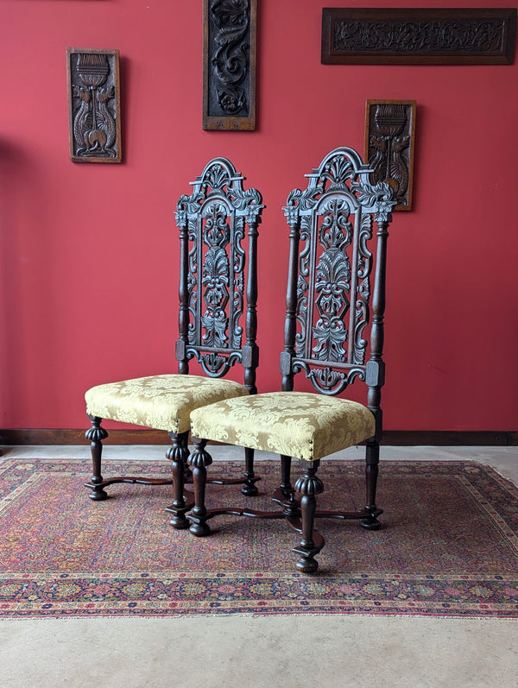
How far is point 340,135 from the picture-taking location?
10.9 feet

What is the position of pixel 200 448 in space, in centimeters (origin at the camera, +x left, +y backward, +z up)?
(23, -225, -42)

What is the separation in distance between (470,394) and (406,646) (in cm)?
215

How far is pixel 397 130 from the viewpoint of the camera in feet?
10.7

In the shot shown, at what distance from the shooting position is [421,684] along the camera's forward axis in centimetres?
145

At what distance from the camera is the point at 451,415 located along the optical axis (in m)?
3.49

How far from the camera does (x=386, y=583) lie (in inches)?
75.7

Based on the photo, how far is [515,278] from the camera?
3.41m

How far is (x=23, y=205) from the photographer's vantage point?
11.0 feet

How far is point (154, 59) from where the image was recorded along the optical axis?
328 centimetres

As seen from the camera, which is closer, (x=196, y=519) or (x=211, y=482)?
(x=196, y=519)

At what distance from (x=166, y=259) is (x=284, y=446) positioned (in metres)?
1.79

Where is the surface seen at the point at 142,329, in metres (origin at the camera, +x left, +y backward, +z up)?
(0.72, -3.45, 0.09)

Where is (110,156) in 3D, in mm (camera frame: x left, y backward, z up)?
(877, -3318, 1103)

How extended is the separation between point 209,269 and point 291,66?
1.44 metres

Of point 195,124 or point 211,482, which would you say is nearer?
point 211,482

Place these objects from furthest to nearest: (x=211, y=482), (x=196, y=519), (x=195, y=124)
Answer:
1. (x=195, y=124)
2. (x=211, y=482)
3. (x=196, y=519)

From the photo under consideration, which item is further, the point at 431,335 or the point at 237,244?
the point at 431,335

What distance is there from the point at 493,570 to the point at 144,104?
2978 mm

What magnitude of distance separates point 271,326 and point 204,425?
1360 millimetres

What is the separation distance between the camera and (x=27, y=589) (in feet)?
6.13

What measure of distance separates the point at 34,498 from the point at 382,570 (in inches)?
62.9

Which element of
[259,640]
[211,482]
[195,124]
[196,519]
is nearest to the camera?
[259,640]
